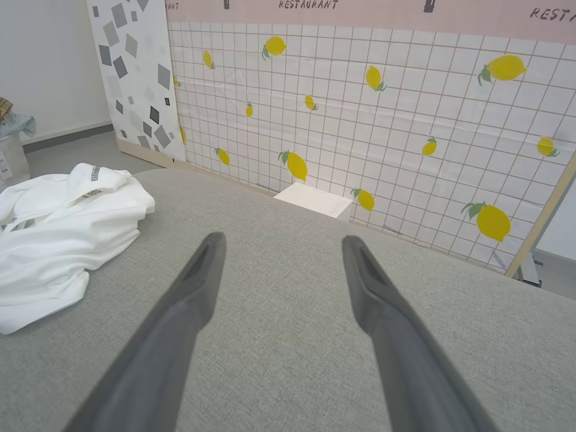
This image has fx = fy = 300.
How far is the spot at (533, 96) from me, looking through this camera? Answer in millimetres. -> Around 631 mm
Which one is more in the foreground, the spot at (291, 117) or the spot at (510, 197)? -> The spot at (510, 197)
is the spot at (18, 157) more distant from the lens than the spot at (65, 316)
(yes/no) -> Yes
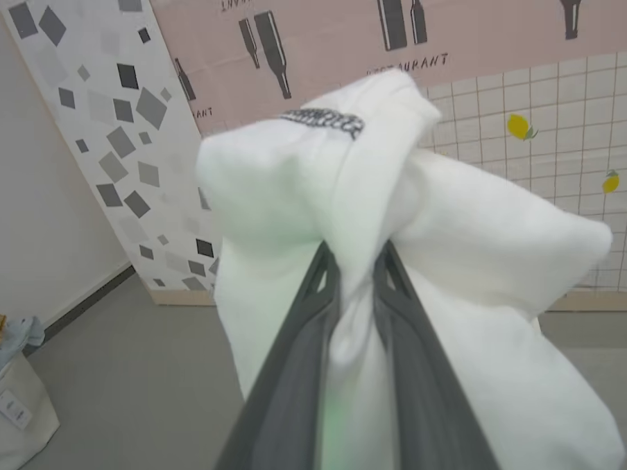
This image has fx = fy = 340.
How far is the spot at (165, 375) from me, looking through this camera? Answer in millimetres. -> Around 1077 mm
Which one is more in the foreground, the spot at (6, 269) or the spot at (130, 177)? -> The spot at (130, 177)
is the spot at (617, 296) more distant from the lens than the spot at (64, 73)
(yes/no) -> No
